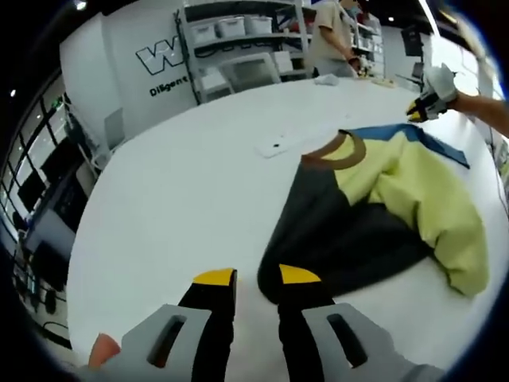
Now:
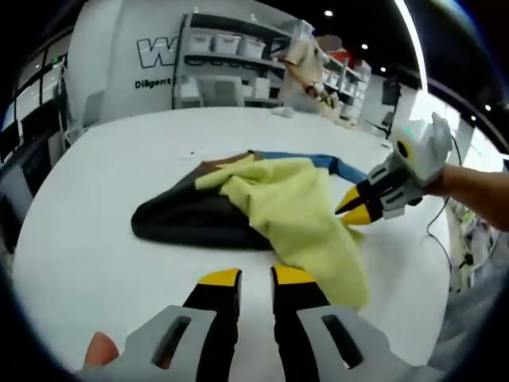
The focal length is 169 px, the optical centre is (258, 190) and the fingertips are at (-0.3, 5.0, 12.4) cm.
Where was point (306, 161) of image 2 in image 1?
[403, 137]
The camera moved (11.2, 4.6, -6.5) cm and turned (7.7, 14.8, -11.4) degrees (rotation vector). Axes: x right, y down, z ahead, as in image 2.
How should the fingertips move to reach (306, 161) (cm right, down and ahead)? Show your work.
Same point in image 1: (403, 137)
Lens distortion: too large to triangulate
Depth ≈ 34.2 cm
Right of the camera ≈ 10.1 cm
Down from the camera ≈ -6.0 cm
From the fingertips = (right, down, depth) − fingertips = (10.1, -6.0, 34.2) − (-0.3, 5.0, 12.4) = (10.4, -11.0, 21.8) cm
Would closing now pinch that exact spot? no
